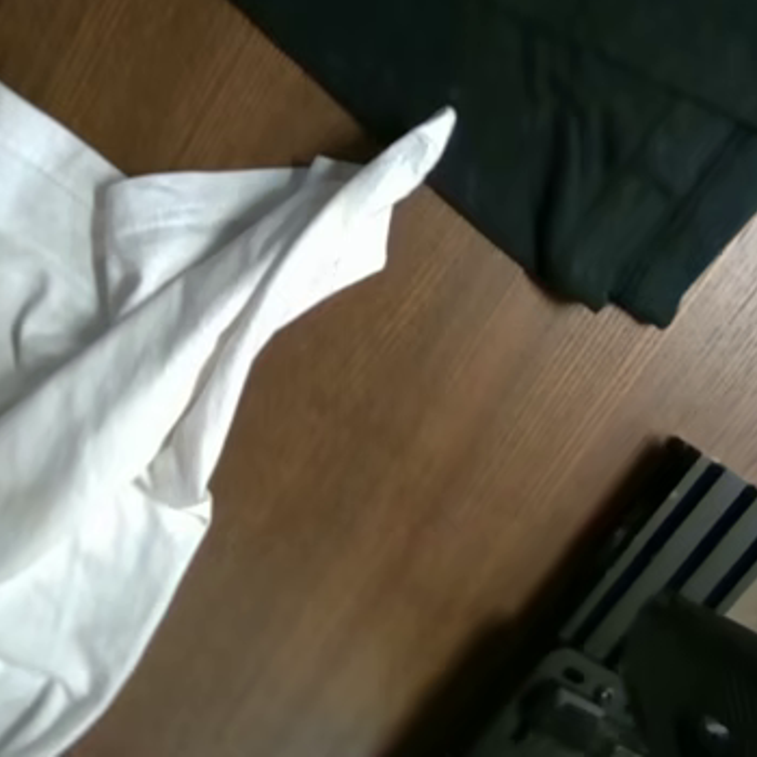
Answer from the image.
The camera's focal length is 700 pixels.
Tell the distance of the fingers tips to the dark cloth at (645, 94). 0.258 metres
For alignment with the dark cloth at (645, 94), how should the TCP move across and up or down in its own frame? right: 0.131 metres, up: 0.055 metres
